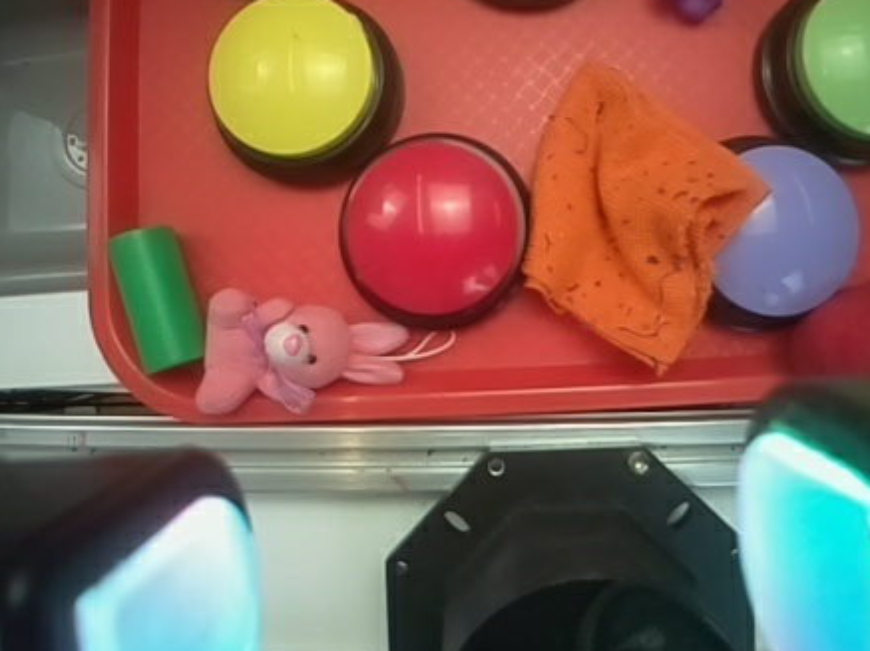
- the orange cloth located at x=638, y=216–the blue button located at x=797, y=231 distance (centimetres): 6.7
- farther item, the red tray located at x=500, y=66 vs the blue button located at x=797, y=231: red tray
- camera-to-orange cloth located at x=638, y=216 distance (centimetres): 27.0
